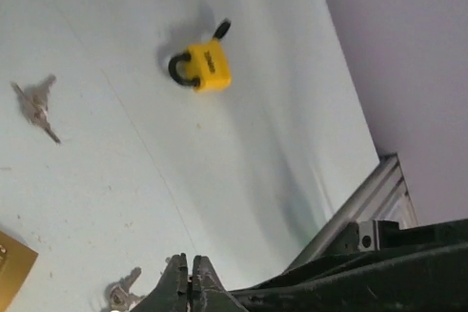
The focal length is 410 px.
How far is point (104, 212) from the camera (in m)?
0.344
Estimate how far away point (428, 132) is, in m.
0.673
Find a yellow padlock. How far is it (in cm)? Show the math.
Position in the image: (206, 65)
Edges: (171, 56), (226, 55)
Apparent span = √((226 − 171)² + (56 − 55)²) = 55 px
Real span ≈ 5.7 cm
Depth = focal length × real span ÷ apparent span = 410 × 5.7 ÷ 55 = 42.5 cm
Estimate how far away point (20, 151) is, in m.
0.302
